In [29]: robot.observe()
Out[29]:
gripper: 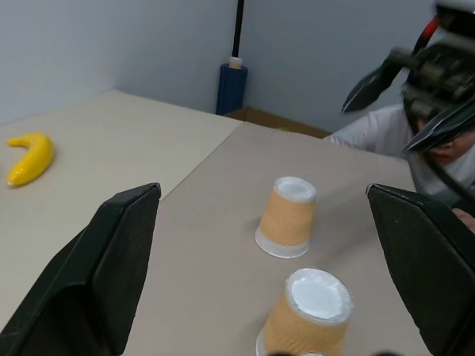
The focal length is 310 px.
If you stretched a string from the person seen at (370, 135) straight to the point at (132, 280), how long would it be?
96.0 cm
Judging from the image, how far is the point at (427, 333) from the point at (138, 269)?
7.2 cm
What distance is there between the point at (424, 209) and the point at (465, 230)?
0.9 cm
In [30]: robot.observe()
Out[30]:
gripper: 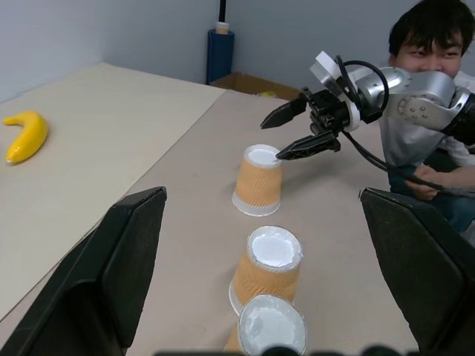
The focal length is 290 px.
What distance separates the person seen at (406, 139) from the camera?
88.2 cm
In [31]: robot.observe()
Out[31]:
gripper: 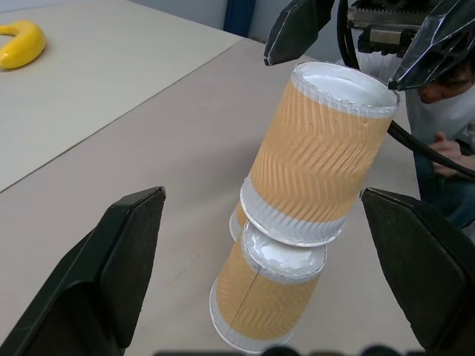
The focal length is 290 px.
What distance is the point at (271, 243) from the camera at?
16.5 cm
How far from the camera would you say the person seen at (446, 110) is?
88.0 cm
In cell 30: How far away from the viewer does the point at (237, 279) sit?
28.6 cm
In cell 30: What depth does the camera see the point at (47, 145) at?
49.8 cm
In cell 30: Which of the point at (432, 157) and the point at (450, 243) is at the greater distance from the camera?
the point at (432, 157)
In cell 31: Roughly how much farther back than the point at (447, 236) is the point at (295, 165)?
7.2 cm
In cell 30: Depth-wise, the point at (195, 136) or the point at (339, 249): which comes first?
the point at (339, 249)
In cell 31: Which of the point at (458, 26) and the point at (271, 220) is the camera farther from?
the point at (271, 220)
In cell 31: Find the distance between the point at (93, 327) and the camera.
6.1 cm
